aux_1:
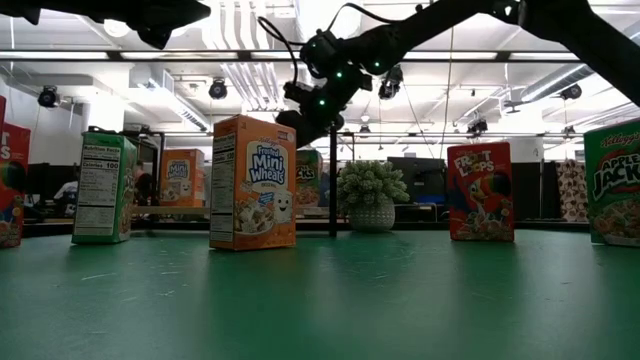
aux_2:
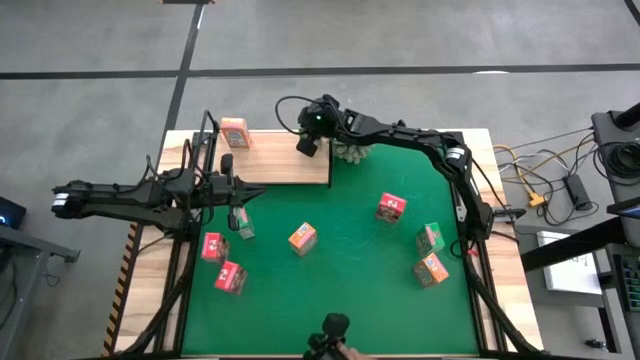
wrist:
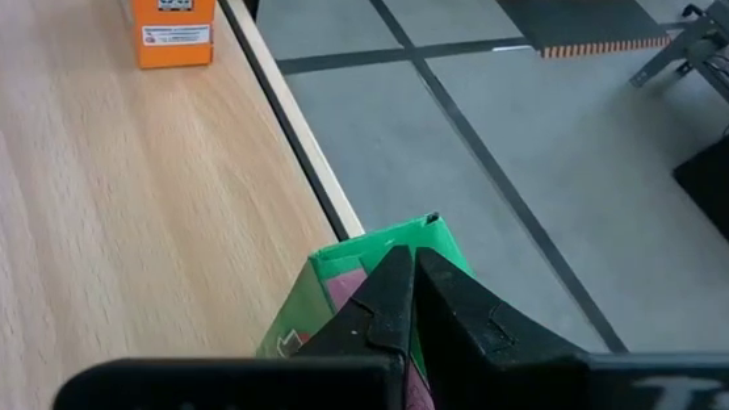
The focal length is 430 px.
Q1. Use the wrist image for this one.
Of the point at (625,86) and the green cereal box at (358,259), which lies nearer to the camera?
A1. the green cereal box at (358,259)

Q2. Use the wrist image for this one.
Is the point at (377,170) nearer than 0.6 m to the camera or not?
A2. nope

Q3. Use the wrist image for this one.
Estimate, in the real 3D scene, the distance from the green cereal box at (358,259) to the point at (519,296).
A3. 1.32 m

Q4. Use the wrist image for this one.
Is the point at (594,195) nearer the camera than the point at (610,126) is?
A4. yep

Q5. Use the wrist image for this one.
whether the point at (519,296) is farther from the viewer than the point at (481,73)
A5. nope

